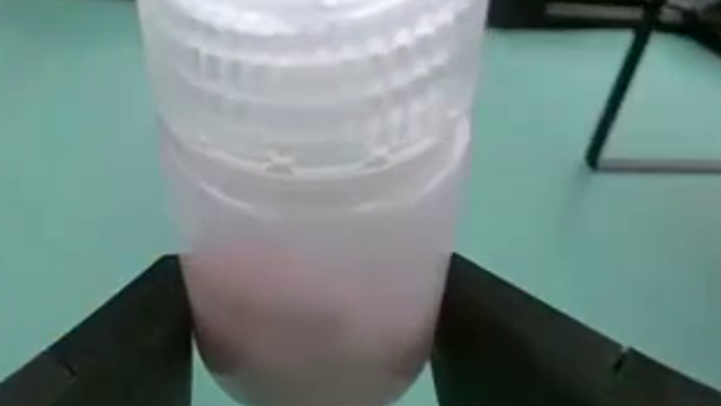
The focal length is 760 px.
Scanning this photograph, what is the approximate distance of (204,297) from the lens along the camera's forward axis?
0.284ft

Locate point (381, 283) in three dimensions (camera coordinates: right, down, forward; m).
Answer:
(0.002, 0.008, 0.082)

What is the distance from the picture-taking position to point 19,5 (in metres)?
0.478

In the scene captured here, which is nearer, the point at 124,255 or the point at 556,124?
the point at 124,255

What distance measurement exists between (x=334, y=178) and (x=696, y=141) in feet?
1.553

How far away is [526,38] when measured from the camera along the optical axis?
59.1 centimetres

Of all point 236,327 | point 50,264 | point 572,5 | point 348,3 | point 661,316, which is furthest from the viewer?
point 572,5

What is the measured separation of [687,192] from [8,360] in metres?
0.358

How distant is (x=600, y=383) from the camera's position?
72 millimetres

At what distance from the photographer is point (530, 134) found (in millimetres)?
464

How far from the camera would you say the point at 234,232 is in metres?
0.076

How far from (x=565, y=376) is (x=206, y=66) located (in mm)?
42

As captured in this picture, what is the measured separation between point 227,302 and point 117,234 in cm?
24.7

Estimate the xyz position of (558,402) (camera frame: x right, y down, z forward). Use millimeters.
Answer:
(17, 18, 73)

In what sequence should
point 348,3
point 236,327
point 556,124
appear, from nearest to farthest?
point 348,3 < point 236,327 < point 556,124

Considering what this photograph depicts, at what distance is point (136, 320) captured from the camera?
7.9 cm

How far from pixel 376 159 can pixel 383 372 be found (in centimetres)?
3.3

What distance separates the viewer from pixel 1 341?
254 millimetres

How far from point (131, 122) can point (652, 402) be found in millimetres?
356

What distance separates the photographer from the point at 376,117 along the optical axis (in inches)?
2.66

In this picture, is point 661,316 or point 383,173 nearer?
point 383,173

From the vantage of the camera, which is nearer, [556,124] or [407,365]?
[407,365]

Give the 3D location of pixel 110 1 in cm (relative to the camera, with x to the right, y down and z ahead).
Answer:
(-17.6, -14.2, 50.5)
